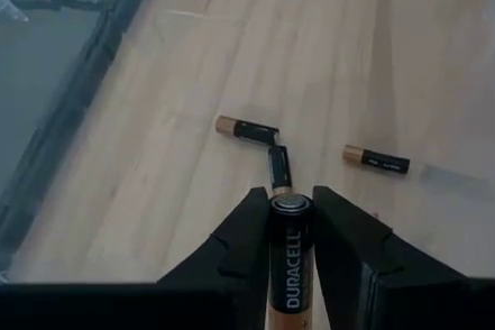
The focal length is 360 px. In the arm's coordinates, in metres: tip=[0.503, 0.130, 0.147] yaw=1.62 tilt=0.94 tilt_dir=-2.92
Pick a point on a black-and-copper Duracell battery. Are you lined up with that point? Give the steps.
Black-and-copper Duracell battery: pixel (289, 263)
Where the gripper would land, going straight down: (284, 205)
Offset right in the image ≈ 0.002 m
Offset up in the image ≈ -0.018 m
Image right, in the arm's axes = (cos(yaw), sin(yaw)) = (cos(1.62), sin(1.62)) = (-0.049, 0.999)
Image up, in the arm's axes = (-sin(yaw), cos(yaw)) = (-0.999, -0.049)
Move = offset right * image right + offset up * image up = 0.002 * (-0.049, 0.999) + (-0.018) * (-0.999, -0.049) = (0.018, 0.003) m
Target = tip + move = (0.503, 0.130) + (0.018, 0.003) = (0.521, 0.133) m
Length of the move = sqrt(0.018^2 + 0.003^2) = 0.018 m
Lined up (within 0.02 m)? 0.018 < 0.02, so yes
